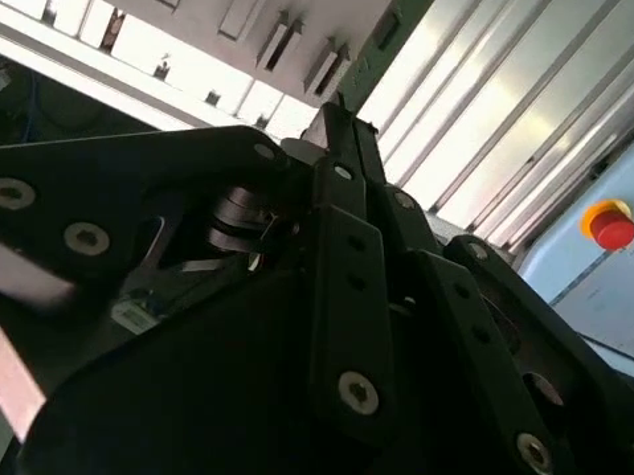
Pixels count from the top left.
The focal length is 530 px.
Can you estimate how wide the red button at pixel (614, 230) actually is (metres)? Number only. 0.030
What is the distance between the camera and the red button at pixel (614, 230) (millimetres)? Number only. 378
